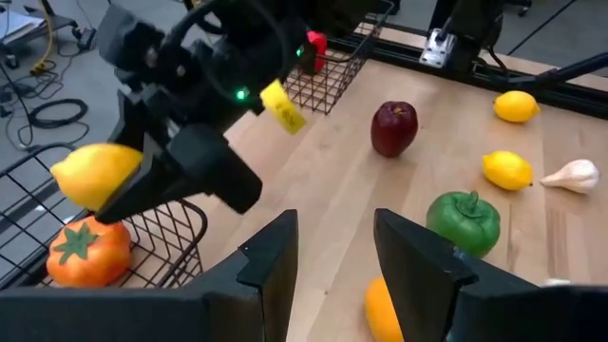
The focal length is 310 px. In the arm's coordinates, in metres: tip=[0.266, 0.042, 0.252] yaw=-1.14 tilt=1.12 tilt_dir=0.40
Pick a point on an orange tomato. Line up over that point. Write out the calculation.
Orange tomato: pixel (84, 253)
Where the gripper would land: below the picture
Error right in the picture ≈ -0.227 m
Error up in the picture ≈ 0.099 m
Picture right, in the arm's axes = (cos(yaw), sin(yaw)) = (cos(-1.14), sin(-1.14)) = (0.418, -0.909)
Picture up, in the arm's axes = (-sin(yaw), cos(yaw)) = (0.909, 0.418)
Move = error right × picture right + error up × picture up = -0.227 × (0.418, -0.909) + 0.099 × (0.909, 0.418) = (-0.005, 0.248) m
New position = tip + move = (0.266, 0.042) + (-0.005, 0.248) = (0.261, 0.290) m
Distance to move = √((-0.005)² + 0.248²) = 0.248 m
Lined up already (within 0.02 m)? 0.248 ≥ 0.02, so no
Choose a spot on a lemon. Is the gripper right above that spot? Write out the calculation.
Lemon: pixel (95, 173)
Where the gripper would land: below the picture
Error right in the picture ≈ -0.154 m
Error up in the picture ≈ 0.087 m
Picture right, in the arm's axes = (cos(yaw), sin(yaw)) = (cos(-1.14), sin(-1.14)) = (0.418, -0.909)
Picture up, in the arm's axes = (-sin(yaw), cos(yaw)) = (0.909, 0.418)
Move = error right × picture right + error up × picture up = -0.154 × (0.418, -0.909) + 0.087 × (0.909, 0.418) = (0.015, 0.176) m
New position = tip + move = (0.266, 0.042) + (0.015, 0.176) = (0.281, 0.218) m
Distance to move = √(0.015² + 0.176²) = 0.177 m
Lined up (within 0.02 m)? 0.177 ≥ 0.02, so no
